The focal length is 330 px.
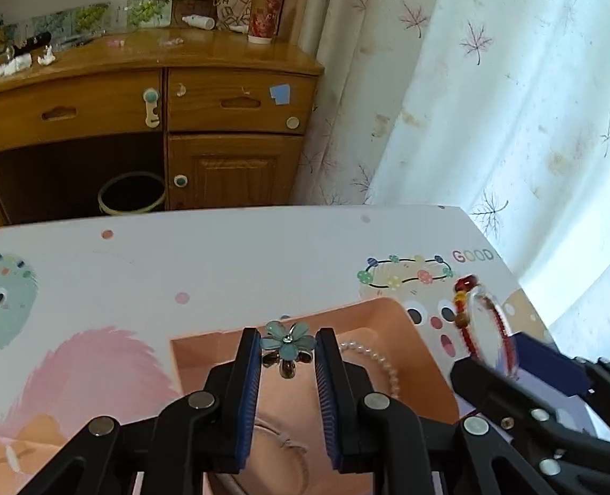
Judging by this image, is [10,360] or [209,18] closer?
[10,360]

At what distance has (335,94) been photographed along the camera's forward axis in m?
0.669

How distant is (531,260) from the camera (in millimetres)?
371

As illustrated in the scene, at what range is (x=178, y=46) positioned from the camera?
63.0cm

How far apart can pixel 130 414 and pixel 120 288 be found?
115mm

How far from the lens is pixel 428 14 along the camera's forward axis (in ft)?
1.213

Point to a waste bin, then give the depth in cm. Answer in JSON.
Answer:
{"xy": [131, 194], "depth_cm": 98.7}

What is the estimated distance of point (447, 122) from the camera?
43.7 centimetres

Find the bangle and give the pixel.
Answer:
[486,320]

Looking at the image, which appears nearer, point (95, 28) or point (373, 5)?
point (373, 5)

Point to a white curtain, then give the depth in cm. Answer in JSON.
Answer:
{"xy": [523, 81], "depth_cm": 34.2}

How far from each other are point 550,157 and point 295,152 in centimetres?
61.8

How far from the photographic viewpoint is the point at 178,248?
30.3cm

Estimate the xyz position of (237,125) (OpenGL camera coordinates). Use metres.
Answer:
(-0.152, 0.283, -0.713)

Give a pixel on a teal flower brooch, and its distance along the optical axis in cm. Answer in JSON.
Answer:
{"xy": [288, 343], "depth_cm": 12.4}

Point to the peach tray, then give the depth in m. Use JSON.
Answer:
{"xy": [198, 347], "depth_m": 0.202}

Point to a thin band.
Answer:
(284,449)

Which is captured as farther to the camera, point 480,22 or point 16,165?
point 16,165

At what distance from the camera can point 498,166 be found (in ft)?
1.338

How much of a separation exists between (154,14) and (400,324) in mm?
1186

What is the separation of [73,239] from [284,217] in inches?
9.21

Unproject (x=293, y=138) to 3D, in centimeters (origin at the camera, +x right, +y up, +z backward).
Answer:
(-2.7, 27.1, -78.5)

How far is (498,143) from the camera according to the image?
40.3 centimetres
